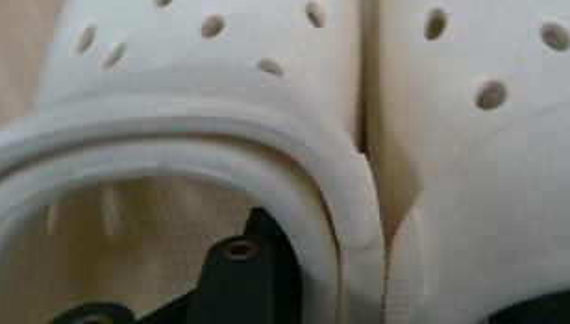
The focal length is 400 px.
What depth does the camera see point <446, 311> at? approximately 5.8 cm
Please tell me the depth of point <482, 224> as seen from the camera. approximately 5.7 cm
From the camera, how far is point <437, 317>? approximately 5.9 cm
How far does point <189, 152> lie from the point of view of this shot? approximately 6.9 cm
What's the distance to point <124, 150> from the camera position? approximately 7.0 cm
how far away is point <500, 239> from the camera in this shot approximately 5.5 cm
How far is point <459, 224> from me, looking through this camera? approximately 6.0 cm
